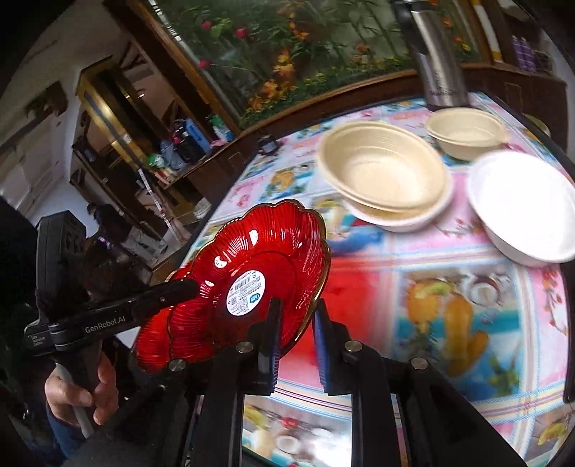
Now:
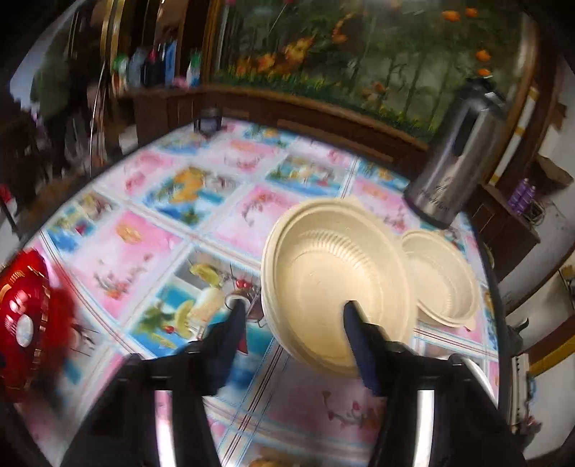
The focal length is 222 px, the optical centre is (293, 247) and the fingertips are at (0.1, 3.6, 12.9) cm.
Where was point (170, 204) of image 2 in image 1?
[280, 193]
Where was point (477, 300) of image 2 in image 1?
[510, 132]
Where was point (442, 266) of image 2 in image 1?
[473, 127]
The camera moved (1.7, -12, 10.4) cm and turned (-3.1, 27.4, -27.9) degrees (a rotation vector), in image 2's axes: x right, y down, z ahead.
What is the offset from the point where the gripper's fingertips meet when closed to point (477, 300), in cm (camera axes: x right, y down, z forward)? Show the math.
Match in image 1: (510, 132)
Lens distortion: too large to triangulate
Depth by eye ≈ 20.7 cm
Right of the camera ≈ 23.9 cm
Down from the camera ≈ 6.9 cm
From the fingertips = (right, down, depth) - fingertips = (23.9, 6.9, 20.7) - (0.1, 3.6, 12.9) = (23.8, 3.3, 7.8) cm
Would the fingertips close on that exact spot? no
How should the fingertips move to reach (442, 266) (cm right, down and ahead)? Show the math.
Match in image 1: (473, 127)
Lens distortion: too large to triangulate
Depth by eye ≈ 27.7 cm
Right of the camera ≈ 22.5 cm
Down from the camera ≈ 2.9 cm
From the fingertips = (right, down, depth) - fingertips = (22.5, 2.9, 27.7) - (0.1, 3.6, 12.9) = (22.4, -0.7, 14.8) cm
Would the fingertips close on that exact spot? no
